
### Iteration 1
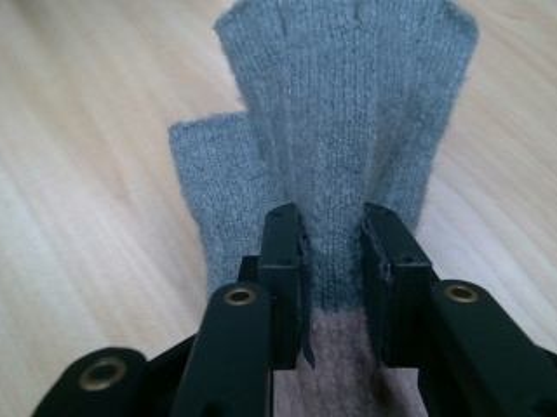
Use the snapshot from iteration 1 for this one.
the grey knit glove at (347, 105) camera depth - 96 millimetres
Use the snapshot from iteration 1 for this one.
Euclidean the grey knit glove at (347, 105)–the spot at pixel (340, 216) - 29 millimetres

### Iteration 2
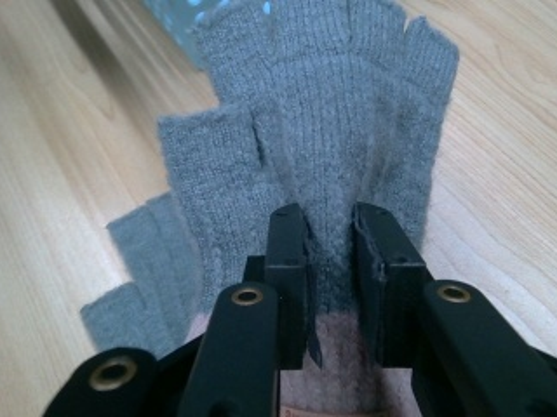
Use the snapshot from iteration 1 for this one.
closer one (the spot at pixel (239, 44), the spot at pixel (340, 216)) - the spot at pixel (340, 216)

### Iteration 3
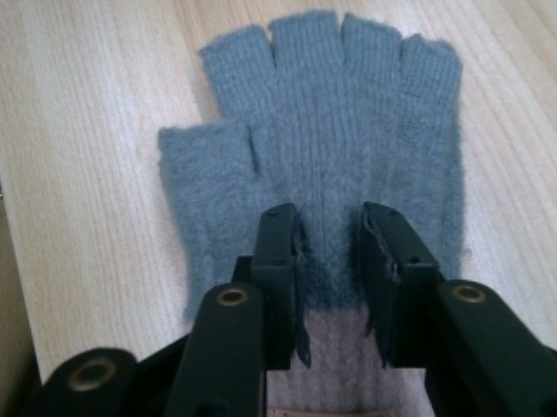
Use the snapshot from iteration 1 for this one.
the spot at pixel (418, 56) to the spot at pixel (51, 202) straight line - 168 millimetres
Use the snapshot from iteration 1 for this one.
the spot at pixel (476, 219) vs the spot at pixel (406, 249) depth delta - 95 millimetres
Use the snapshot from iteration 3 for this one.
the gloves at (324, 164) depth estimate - 108 millimetres
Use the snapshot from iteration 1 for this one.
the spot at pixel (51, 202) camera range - 180 millimetres
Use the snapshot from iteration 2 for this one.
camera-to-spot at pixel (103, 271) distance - 209 millimetres
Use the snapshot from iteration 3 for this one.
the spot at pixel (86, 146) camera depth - 148 millimetres
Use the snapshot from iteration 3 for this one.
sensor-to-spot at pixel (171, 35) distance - 154 millimetres
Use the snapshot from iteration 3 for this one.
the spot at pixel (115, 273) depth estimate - 139 millimetres
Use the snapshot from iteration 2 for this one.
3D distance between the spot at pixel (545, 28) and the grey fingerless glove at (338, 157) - 240 millimetres
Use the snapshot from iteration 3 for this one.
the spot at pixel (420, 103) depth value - 123 millimetres
